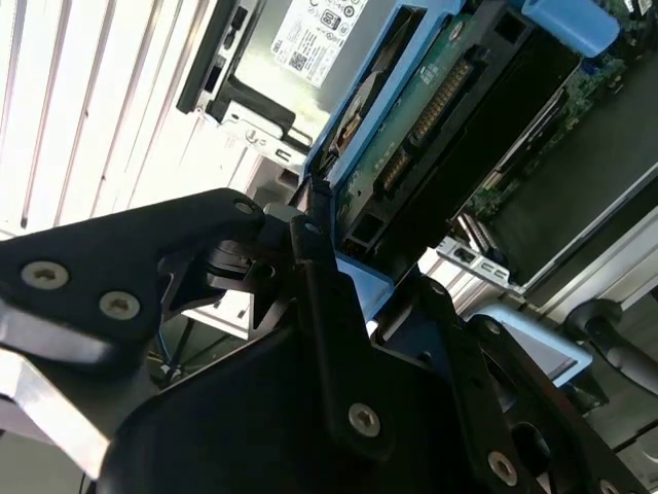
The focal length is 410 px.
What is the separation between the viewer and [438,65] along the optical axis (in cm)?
11.6

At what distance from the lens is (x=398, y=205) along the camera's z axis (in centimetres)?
12.1

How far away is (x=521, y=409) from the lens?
98 mm

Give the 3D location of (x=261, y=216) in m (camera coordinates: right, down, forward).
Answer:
(-0.018, -0.008, 0.112)

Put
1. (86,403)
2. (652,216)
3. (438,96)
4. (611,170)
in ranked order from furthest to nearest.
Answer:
(652,216) → (611,170) → (438,96) → (86,403)

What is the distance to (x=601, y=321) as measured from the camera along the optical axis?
0.598m

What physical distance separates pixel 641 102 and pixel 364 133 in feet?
1.207

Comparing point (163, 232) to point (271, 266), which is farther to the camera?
point (271, 266)

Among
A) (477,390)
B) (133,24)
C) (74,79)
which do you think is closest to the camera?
(477,390)

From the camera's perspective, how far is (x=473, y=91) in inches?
4.12

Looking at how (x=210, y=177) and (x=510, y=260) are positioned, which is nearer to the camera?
(x=510, y=260)

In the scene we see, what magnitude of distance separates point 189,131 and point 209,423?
46.8 cm

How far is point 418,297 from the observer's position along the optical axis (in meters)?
0.121

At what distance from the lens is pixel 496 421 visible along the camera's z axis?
7.9 centimetres

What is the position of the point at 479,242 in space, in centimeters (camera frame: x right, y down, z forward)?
(16.1, -0.3, 42.9)

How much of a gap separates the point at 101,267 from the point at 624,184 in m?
0.390

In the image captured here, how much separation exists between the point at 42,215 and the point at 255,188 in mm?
294

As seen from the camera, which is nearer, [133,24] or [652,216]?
[133,24]

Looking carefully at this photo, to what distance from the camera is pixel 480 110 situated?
10.6 centimetres

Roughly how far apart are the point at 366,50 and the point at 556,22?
20.7cm

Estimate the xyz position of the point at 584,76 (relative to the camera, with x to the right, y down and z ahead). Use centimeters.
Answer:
(26.6, -17.4, 41.7)

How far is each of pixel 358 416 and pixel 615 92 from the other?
48.6 centimetres

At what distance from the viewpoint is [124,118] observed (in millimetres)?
469
